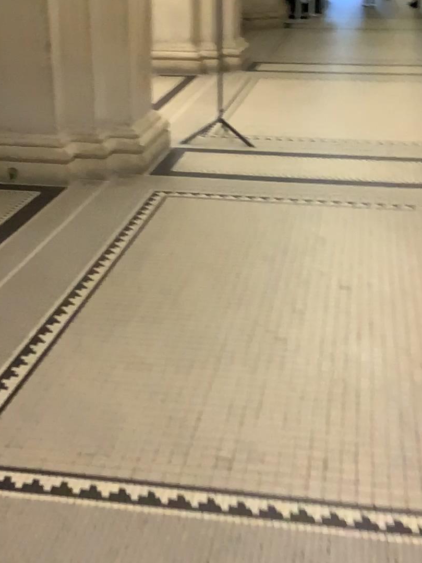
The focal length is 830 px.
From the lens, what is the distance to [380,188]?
15.8 feet

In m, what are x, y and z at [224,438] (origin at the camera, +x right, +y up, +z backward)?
(0.04, -0.46, -2.51)

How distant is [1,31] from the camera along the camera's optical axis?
4.70 meters

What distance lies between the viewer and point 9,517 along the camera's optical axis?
2189 mm

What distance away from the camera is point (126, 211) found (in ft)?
14.4

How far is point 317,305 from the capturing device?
11.1 ft

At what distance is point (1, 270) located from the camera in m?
3.67

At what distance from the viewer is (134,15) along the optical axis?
4.80 m

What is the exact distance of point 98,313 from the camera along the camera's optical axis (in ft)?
10.8

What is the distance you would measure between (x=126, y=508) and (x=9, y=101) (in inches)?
127

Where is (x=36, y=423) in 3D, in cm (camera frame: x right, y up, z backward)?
(-53, -43, -259)

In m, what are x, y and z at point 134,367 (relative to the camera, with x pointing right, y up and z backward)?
(-0.26, -0.30, -2.90)

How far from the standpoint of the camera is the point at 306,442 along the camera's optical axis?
2.49 m
